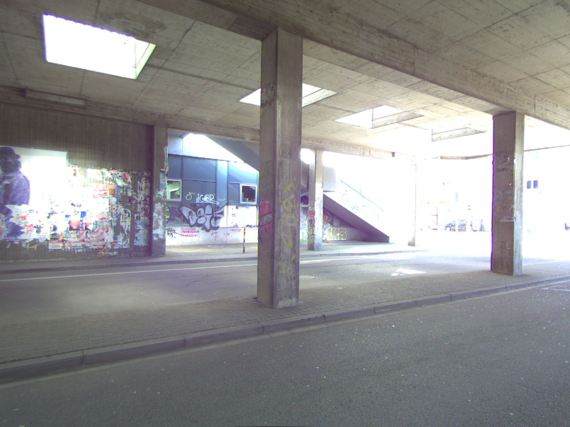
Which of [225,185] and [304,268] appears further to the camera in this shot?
[225,185]

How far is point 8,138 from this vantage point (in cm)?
999

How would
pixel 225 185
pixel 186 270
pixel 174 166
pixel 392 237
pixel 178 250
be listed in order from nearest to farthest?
pixel 186 270 < pixel 178 250 < pixel 174 166 < pixel 225 185 < pixel 392 237

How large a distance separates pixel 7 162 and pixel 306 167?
1117 centimetres

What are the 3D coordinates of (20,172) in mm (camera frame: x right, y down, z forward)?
(-7851, -1175, 10174)

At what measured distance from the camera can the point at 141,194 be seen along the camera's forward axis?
12.1m

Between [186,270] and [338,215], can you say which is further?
[338,215]

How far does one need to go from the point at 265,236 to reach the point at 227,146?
1103cm

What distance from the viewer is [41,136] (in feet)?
34.4

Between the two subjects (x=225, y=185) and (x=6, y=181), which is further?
(x=225, y=185)

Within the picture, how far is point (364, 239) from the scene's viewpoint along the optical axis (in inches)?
831

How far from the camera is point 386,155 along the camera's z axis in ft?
61.2

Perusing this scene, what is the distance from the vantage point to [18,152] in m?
10.1

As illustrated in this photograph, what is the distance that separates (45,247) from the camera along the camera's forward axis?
1048 centimetres

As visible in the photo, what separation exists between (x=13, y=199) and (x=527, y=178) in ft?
168

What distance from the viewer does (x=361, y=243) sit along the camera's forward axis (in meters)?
18.3

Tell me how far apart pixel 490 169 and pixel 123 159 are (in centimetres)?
1124

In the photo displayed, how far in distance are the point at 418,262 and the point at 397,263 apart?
0.91 metres

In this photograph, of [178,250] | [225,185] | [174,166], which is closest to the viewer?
[178,250]

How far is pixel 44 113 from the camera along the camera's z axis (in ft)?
34.6

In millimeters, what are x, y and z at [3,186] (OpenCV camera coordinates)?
(-8198, -751, 9934)

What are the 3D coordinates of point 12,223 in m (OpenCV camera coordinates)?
(-8.01, 0.29, 10.06)

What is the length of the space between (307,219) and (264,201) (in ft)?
35.8
